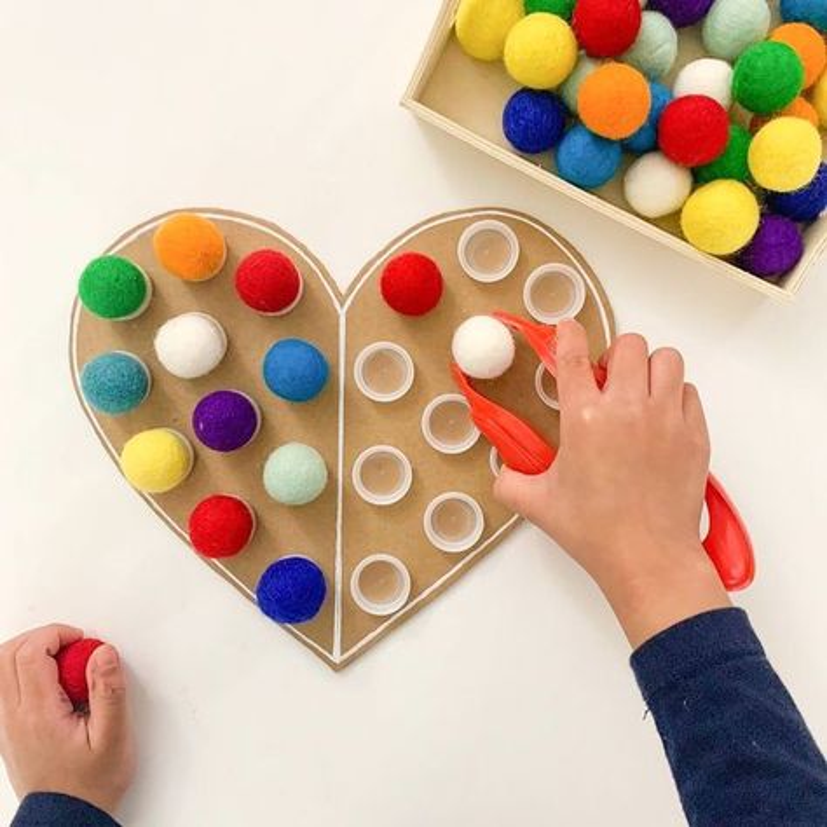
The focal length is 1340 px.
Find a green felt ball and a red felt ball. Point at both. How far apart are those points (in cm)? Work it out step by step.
Green felt ball: at (768, 77), depth ≈ 52.8 cm
Red felt ball: at (693, 129), depth ≈ 53.1 cm
Gap in the image plane ≈ 3.5 cm
Depth gap = 53.1 - 52.8 = 0.3 cm
Straight-line distance = √(gap in the image plane² + depth gap²) = √(3.5² + 0.3²) = 3.5 cm
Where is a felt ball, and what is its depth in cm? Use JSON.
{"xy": [721, 217], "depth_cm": 53.8}
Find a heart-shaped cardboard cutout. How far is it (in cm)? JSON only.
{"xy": [337, 409], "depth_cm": 58.8}
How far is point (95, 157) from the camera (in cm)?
59.1
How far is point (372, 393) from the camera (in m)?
0.586
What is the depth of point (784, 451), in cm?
59.3
